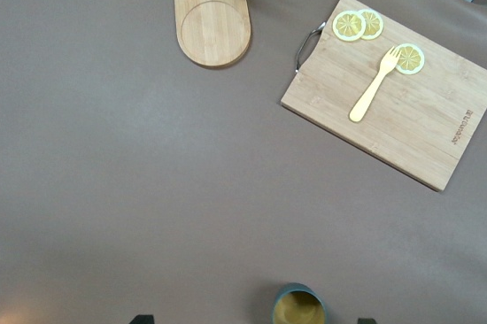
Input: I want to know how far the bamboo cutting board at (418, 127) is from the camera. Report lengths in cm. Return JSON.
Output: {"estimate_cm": 61}
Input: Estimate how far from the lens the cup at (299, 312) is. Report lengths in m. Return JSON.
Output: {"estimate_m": 0.56}
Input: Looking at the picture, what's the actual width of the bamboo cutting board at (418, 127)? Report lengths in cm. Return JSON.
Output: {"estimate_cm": 32}
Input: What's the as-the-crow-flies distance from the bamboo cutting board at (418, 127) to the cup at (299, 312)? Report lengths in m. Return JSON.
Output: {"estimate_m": 0.39}
